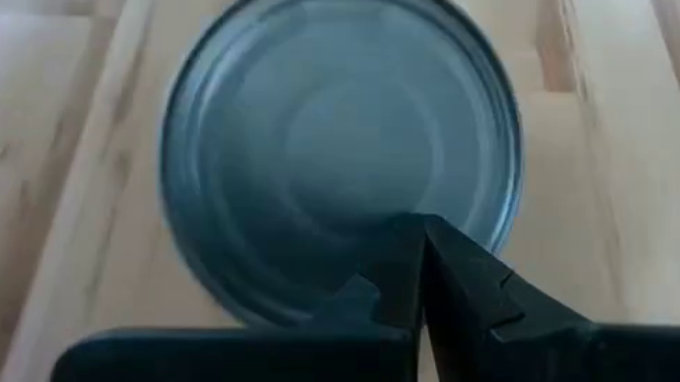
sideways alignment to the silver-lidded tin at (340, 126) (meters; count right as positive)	-0.02
